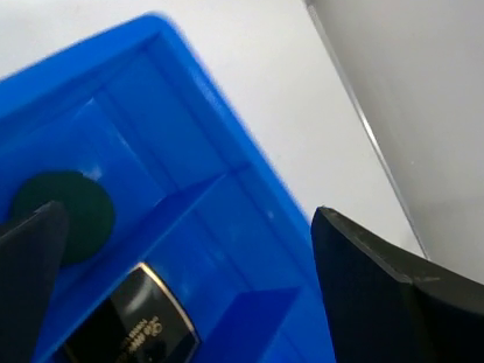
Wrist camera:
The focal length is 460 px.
[request] For alignment with the dark square compact located at (133, 344), what lateral step should the arm take? Roughly is fine.
[reply] left: 3 cm
